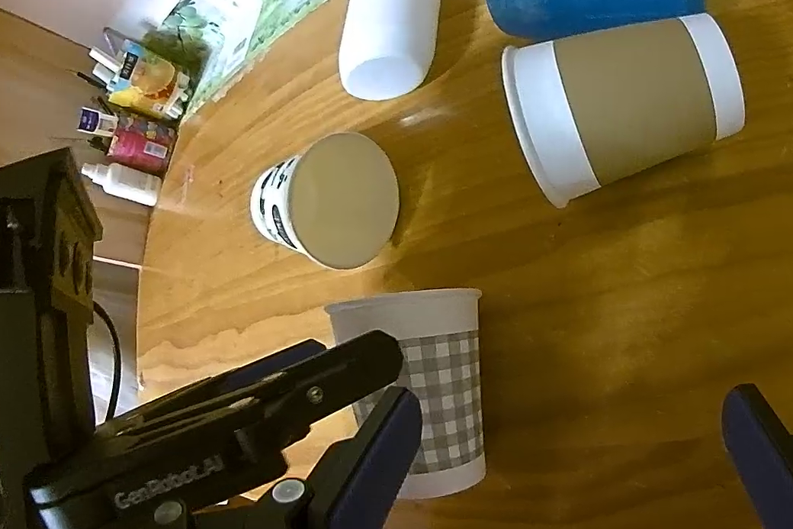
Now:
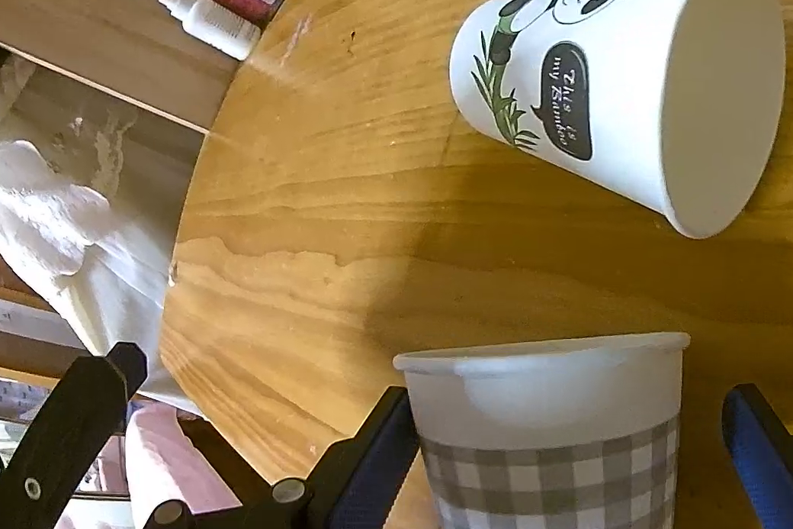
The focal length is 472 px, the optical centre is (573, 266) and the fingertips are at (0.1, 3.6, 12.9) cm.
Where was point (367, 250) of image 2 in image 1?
[253, 319]
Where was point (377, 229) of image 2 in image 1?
[255, 305]
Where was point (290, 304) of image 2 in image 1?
[219, 367]
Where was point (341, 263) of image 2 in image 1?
[240, 331]
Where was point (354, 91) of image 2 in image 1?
[228, 222]
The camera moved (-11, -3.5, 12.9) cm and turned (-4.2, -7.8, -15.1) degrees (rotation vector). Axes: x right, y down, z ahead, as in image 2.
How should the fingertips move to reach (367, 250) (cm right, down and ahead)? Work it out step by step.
Same point in image 1: (253, 319)
Lens distortion: too large to triangulate
Estimated depth ≈ 20.3 cm
Right of the camera ≈ -9.5 cm
Down from the camera ≈ -0.7 cm
From the fingertips = (right, down, depth) - fingertips = (-9.5, -0.7, 20.3) - (0.1, 3.6, 12.9) = (-9.6, -4.3, 7.4) cm
Between the fingers? no
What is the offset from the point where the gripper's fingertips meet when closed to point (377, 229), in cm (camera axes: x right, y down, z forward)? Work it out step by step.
Same point in image 1: (255, 305)
Lens distortion: too large to triangulate
Estimated depth ≈ 20.3 cm
Right of the camera ≈ -9.0 cm
Down from the camera ≈ -1.7 cm
From the fingertips = (right, down, depth) - fingertips = (-9.0, -1.7, 20.3) - (0.1, 3.6, 12.9) = (-9.1, -5.3, 7.4) cm
Between the fingers? no
